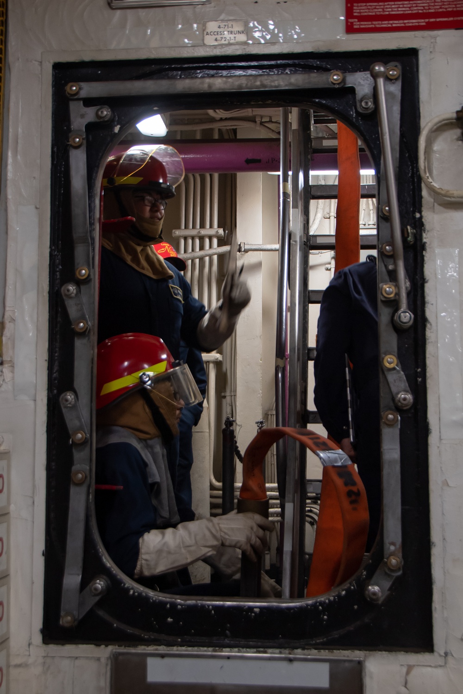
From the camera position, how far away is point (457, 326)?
4.07 ft

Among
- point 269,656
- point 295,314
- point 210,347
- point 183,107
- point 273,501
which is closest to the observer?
point 269,656

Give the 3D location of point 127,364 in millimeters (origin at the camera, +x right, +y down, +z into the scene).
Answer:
(-336, 58, 1688)

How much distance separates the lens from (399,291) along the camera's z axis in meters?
1.22

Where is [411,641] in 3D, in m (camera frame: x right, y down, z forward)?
(0.41, 0.67, 1.18)

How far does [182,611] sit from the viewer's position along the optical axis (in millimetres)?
1236

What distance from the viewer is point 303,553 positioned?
218cm

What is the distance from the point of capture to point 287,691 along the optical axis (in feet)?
3.83

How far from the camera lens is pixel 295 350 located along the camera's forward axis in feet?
6.88

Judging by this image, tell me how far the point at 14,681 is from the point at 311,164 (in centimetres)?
266

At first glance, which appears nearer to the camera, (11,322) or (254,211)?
(11,322)

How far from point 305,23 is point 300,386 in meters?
1.31

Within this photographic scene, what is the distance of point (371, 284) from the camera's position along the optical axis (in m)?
2.26

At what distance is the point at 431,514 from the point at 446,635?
27 cm

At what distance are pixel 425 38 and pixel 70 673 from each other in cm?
176

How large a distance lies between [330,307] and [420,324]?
105 cm

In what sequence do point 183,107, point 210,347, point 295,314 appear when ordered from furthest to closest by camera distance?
point 210,347
point 295,314
point 183,107

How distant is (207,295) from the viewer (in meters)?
4.38

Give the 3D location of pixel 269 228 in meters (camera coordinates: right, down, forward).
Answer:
(0.35, -1.09, 4.79)

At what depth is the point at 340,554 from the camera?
1502 millimetres

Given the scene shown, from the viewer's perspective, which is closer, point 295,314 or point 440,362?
point 440,362

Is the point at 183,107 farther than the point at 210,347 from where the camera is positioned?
No

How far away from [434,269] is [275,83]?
0.61 m
